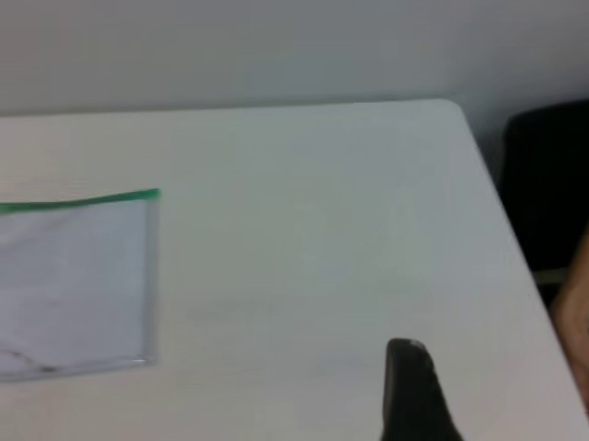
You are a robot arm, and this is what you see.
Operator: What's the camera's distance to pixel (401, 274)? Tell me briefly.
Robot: Pixel (401, 274) appears at a camera distance of 61 centimeters.
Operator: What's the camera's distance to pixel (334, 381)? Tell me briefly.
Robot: Pixel (334, 381) appears at a camera distance of 54 centimeters.
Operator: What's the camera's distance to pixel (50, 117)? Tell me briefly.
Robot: Pixel (50, 117) appears at a camera distance of 79 centimeters.
